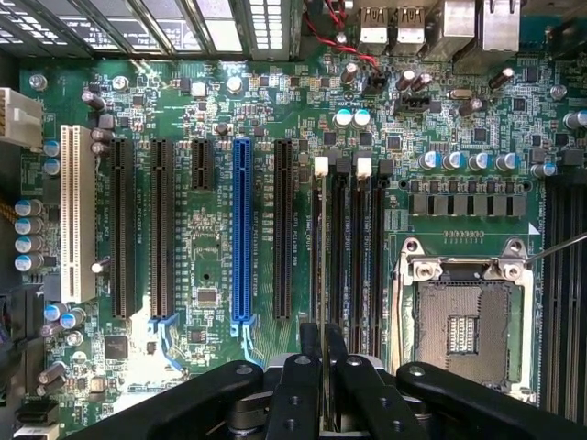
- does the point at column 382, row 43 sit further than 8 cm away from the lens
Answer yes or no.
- Yes.
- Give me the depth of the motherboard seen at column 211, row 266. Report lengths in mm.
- 188 mm.
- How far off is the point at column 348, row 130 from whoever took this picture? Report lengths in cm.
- 18.8 cm.
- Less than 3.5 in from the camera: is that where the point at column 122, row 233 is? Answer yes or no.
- No.
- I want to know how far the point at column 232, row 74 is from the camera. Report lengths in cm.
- 18.6 cm.
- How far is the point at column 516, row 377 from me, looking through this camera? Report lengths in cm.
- 19.1 cm.
